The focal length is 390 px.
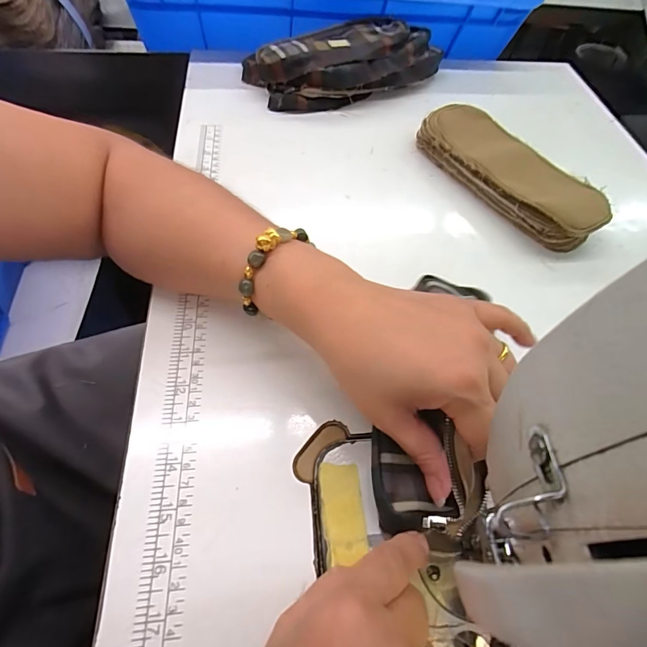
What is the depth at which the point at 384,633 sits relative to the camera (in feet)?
0.465

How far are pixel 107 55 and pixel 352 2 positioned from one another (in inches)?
12.44

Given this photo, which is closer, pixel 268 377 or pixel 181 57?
pixel 268 377

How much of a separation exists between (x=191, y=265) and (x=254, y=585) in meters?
0.195

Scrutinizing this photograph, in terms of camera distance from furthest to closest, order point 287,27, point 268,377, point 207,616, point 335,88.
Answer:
point 287,27 → point 335,88 → point 268,377 → point 207,616

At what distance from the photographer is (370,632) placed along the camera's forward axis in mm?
140

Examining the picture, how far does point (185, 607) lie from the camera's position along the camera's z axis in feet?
0.658

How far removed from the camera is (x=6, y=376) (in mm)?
405

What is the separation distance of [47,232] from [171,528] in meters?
0.199

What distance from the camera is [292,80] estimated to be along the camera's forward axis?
435 mm

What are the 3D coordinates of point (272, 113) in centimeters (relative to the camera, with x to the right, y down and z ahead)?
(-5.8, -23.9, 44.5)

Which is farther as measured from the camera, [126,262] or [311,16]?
[311,16]

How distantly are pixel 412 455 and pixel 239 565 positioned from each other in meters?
0.112

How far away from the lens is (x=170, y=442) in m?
0.244

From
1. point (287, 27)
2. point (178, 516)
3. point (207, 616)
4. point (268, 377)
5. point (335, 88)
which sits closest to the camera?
point (207, 616)

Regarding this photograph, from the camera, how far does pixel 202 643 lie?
19.3 cm

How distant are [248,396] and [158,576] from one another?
109 mm

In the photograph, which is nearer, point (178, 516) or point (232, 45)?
point (178, 516)

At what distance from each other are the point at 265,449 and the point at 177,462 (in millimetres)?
53

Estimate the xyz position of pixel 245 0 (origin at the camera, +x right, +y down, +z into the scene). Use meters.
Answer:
(-0.092, -0.379, 0.459)

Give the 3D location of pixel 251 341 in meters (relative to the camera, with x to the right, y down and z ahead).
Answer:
(-0.052, 0.013, 0.286)

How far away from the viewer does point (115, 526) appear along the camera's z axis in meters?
0.217

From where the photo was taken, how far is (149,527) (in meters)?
0.219
